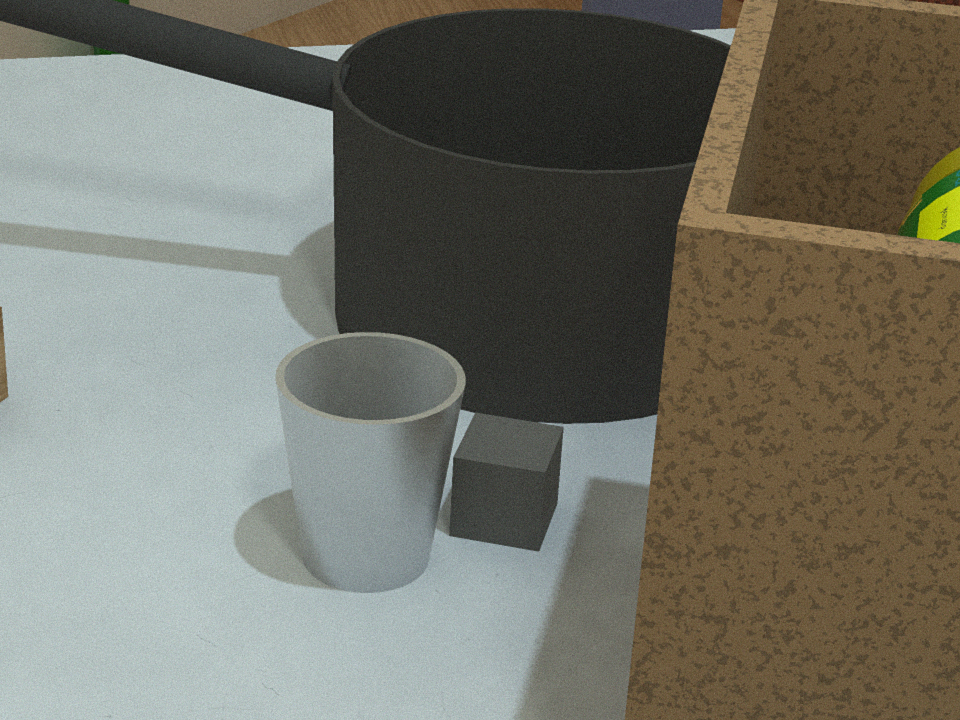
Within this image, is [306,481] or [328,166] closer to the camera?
[306,481]

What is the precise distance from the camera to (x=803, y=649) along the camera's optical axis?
0.53 meters

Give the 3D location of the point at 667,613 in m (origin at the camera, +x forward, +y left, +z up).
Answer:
(0.531, -0.050, -0.068)

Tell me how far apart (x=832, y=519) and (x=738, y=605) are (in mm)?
37

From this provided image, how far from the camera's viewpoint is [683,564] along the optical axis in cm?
52.3

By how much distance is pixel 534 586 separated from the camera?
72.5 cm

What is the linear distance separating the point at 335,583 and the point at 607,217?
7.26 inches

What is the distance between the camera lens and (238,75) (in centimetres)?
86.6

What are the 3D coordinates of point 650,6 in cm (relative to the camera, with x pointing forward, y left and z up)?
(260.8, -22.4, 46.5)

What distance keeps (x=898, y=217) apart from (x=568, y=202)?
0.15 m

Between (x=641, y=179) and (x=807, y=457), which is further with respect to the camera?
(x=641, y=179)

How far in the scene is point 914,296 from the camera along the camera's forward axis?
0.47 meters

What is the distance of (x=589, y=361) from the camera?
0.82m

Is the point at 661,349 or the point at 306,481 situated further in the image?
the point at 661,349

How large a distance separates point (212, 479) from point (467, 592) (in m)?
0.12

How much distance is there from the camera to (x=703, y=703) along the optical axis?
542 mm

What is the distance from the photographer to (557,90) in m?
0.96

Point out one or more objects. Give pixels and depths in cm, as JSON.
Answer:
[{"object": "cube", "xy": [505, 481], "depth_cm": 73.4}, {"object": "pot", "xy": [474, 230], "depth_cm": 79.3}]
